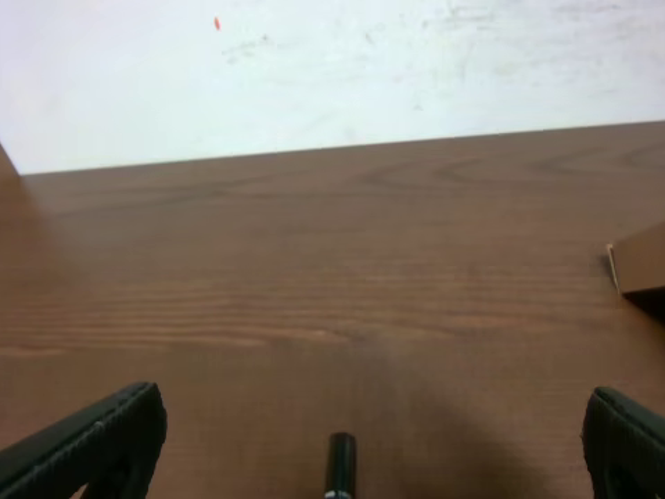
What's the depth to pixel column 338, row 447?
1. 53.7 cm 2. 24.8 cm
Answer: 2
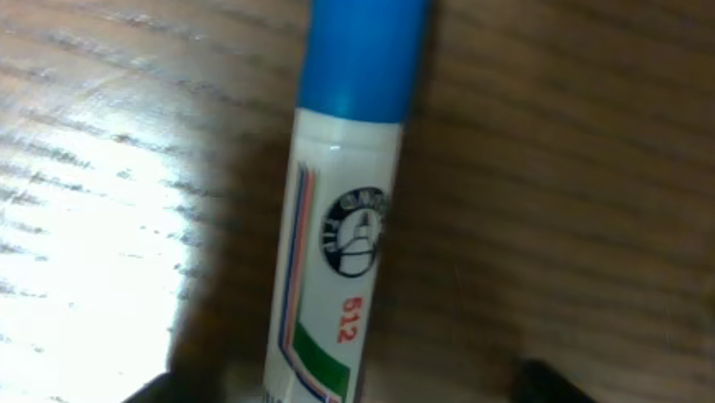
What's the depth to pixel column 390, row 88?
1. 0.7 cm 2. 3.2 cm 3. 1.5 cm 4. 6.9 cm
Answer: 4
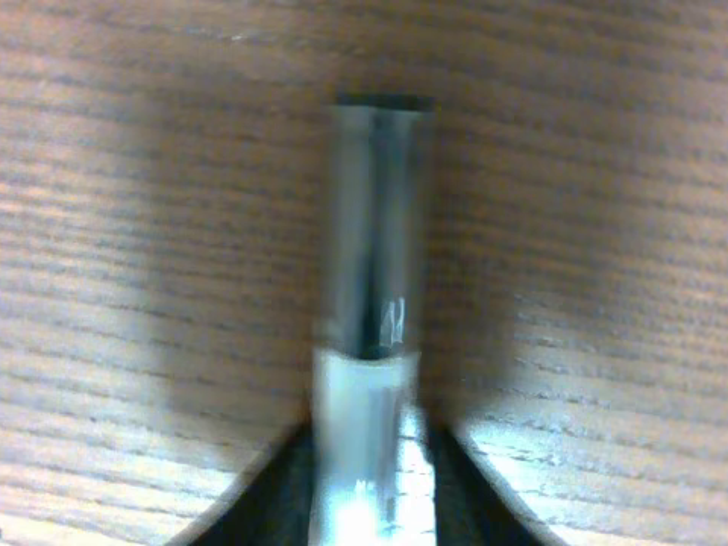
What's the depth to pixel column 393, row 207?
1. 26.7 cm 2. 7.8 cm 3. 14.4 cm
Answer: 2
